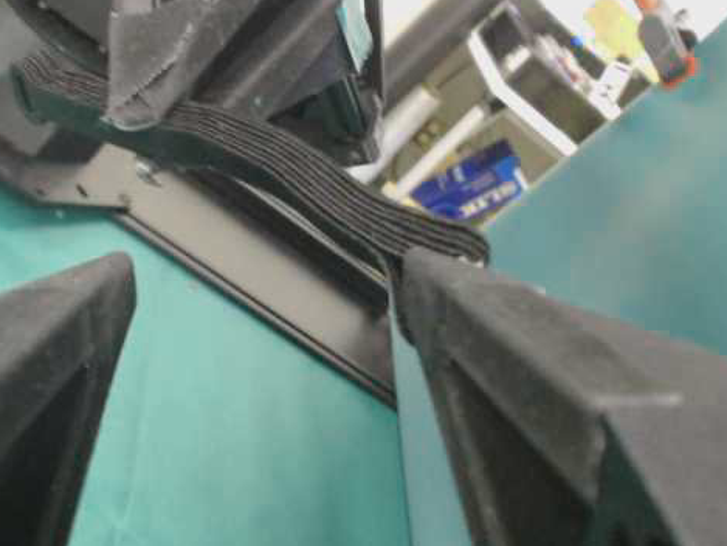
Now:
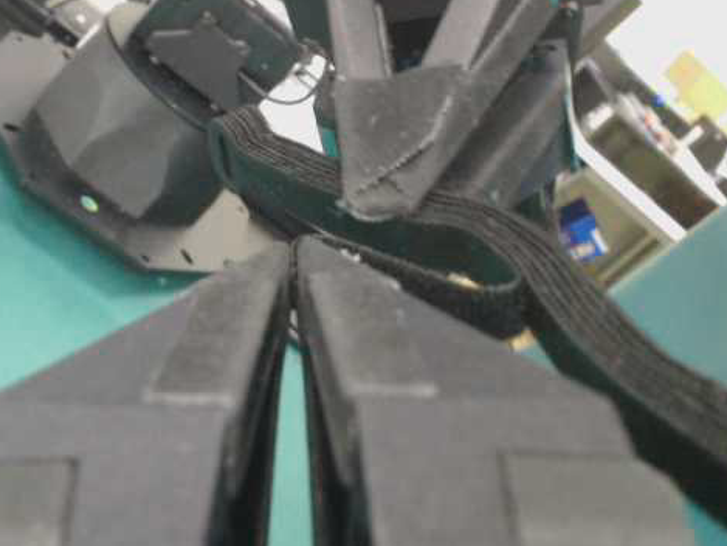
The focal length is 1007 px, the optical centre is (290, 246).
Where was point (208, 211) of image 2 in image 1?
[102, 149]
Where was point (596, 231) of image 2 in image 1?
[518, 171]
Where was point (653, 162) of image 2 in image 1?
[569, 101]
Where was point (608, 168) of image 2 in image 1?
[526, 108]
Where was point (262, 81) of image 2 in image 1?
hidden
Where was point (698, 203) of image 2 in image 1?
hidden
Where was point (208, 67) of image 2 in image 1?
[94, 11]
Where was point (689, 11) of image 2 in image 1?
out of view
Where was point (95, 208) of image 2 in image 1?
out of view
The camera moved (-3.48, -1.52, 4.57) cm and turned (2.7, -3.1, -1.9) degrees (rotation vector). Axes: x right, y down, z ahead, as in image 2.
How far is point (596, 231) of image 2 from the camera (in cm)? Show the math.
In image 1: (518, 171)
Lens distortion: small
With the camera's turn undone = (518, 171) rotated by (-2.7, 3.1, 1.9) degrees = (577, 226)
Disparity in x = 577 - 596 = -19 px
Pixels from centre = 577 - 290 = 287 px
Depth = (focal length * move right - pixels from centre * move ahead) / disparity = (1007 * (-3.48) - 287 * 4.57) / (-19) = (-3504.36 - 1311.59) / (-19) = -4815.95 / (-19) = 253.5 cm
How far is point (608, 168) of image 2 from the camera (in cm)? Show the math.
In image 1: (526, 108)
Lens distortion: small
With the camera's turn undone = (526, 108) rotated by (-2.7, 3.1, 1.9) degrees = (587, 163)
Disparity in x = 587 - 608 = -21 px
Pixels from centre = 587 - 290 = 297 px
Depth = (focal length * move right - pixels from centre * move ahead) / disparity = (1007 * (-3.48) - 297 * 4.57) / (-21) = (-3504.36 - 1357.29) / (-21) = -4861.65 / (-21) = 231.5 cm
